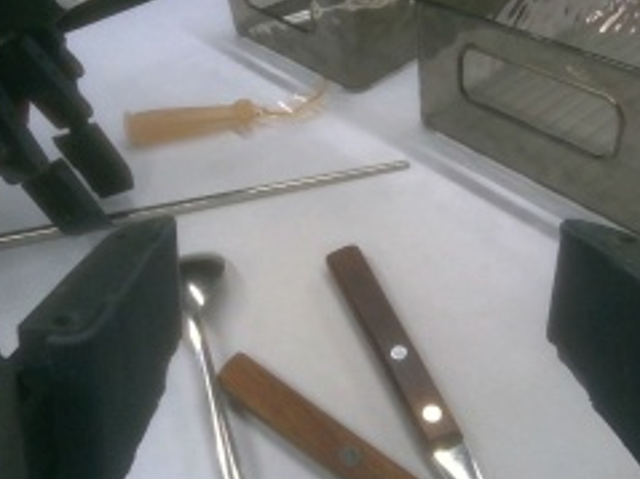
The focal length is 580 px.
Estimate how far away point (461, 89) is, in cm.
29.0
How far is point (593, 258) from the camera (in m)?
0.090
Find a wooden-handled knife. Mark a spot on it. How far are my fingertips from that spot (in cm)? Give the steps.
Where the fingertips would meet: pixel (358, 248), depth ≈ 11.2 cm
Wooden-handled knife: pixel (349, 458), depth ≈ 18.8 cm
Forward = object depth - fingertip depth = 18.8 - 11.2 = 7.6 cm
Right of the fingertips ≈ 0.3 cm
Down from the fingertips ≈ 7.3 cm
Distance = √(forward² + right² + down²) = √(7.6² + 0.3² + 7.3²) = 10.5 cm
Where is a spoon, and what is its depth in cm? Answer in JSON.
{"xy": [202, 266], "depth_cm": 26.6}
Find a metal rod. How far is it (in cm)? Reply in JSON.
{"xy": [22, 236], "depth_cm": 31.1}
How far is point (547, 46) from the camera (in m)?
0.235
